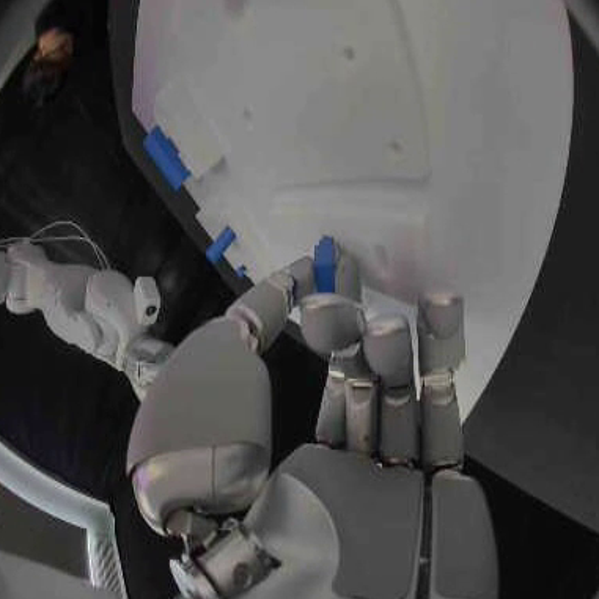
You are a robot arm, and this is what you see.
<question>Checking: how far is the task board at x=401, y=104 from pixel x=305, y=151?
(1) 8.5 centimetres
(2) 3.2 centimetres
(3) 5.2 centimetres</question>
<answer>3</answer>
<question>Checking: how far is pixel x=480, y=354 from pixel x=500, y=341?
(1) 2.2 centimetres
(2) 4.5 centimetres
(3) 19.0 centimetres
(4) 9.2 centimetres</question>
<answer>1</answer>
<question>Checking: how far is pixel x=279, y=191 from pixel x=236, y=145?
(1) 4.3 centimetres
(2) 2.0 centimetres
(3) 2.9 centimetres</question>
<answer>1</answer>
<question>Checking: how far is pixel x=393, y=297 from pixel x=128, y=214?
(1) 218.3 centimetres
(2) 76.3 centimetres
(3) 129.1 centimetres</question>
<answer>2</answer>
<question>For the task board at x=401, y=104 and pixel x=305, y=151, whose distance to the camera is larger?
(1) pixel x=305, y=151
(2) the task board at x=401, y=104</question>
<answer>1</answer>
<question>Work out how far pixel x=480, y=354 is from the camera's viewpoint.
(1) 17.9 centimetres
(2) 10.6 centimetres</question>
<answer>2</answer>
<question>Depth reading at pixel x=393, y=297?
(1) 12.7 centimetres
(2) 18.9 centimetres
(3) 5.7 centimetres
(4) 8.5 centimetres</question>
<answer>1</answer>
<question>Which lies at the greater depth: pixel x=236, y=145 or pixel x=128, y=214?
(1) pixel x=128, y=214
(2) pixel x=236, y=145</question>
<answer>1</answer>
